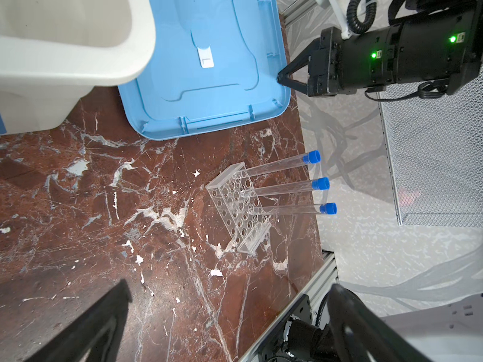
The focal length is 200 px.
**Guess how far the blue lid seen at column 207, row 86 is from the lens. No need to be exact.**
Estimated at 30 centimeters.

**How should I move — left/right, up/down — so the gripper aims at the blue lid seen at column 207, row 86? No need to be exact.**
The offset is 3 centimeters left and 7 centimeters up.

